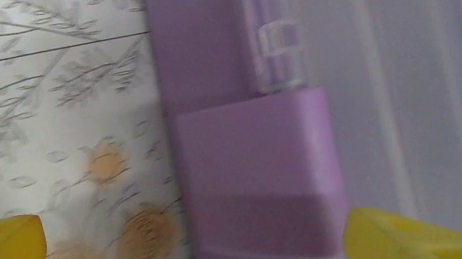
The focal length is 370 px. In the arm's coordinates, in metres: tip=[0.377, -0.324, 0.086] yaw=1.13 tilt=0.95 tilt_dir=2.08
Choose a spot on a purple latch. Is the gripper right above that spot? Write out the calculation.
Purple latch: at (254, 170)
Going straight down, the gripper lands at: (88, 219)
Error right in the picture ≈ 0.024 m
Error up in the picture ≈ 0.016 m
Picture right, in the arm's axes = (cos(yaw), sin(yaw)) = (cos(1.13), sin(1.13)) = (0.427, 0.904)
Picture up, in the arm's axes = (-sin(yaw), cos(yaw)) = (-0.904, 0.427)
Move = error right · picture right + error up · picture up = 0.024 · (0.427, 0.904) + 0.016 · (-0.904, 0.427) = (-0.004, 0.029) m
New position = tip + move = (0.377, -0.324) + (-0.004, 0.029) = (0.373, -0.295) m
Length of the move = √((-0.004)² + 0.029²) = 0.029 m
Lined up (within 0.02 m)? 0.029 ≥ 0.02, so no
